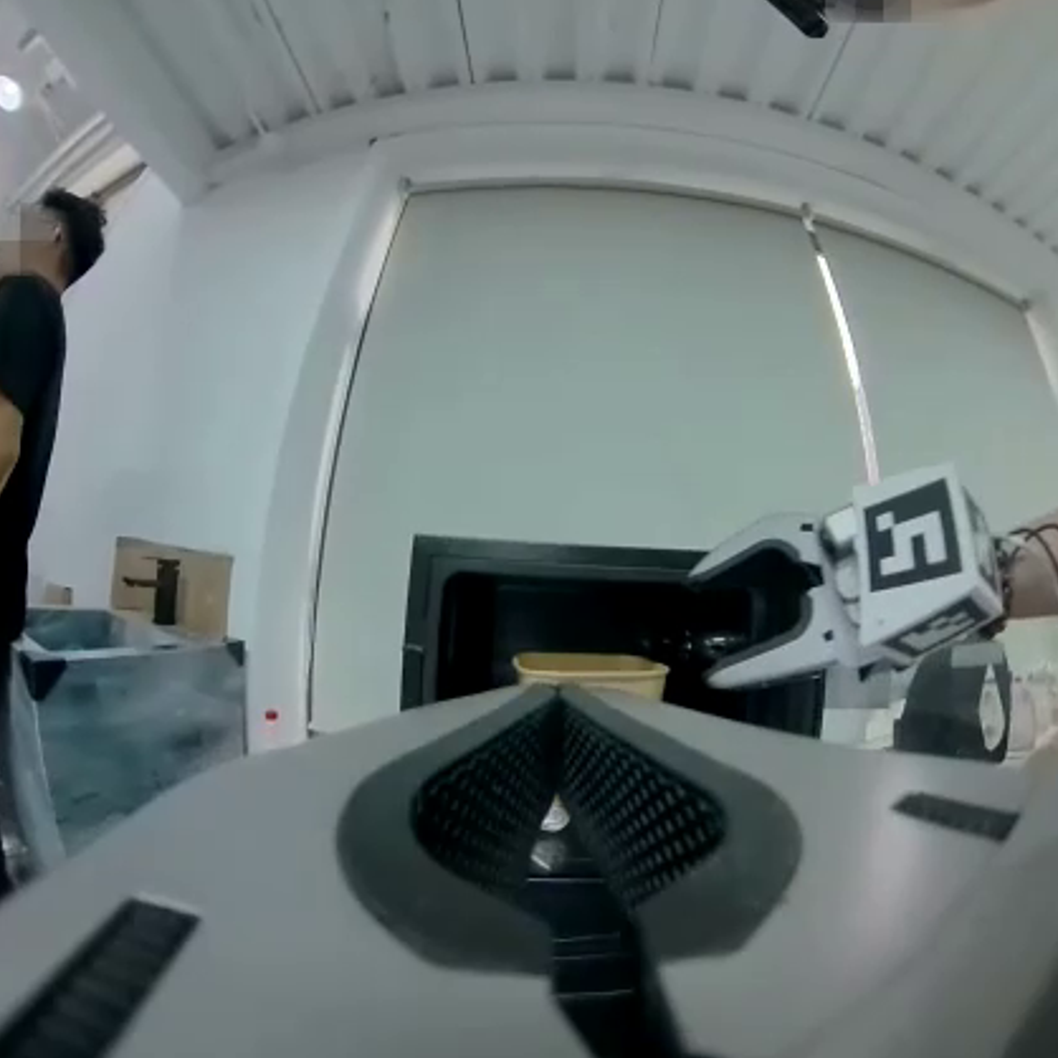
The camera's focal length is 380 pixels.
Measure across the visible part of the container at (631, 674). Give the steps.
True span ≈ 16.4 cm
Edges: (514, 662), (665, 680)
Span in the image = √((665 − 514)² + (680 − 662)²) = 152 px
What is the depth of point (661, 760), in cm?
6.3
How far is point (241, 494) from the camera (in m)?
0.843
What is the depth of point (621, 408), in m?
1.094
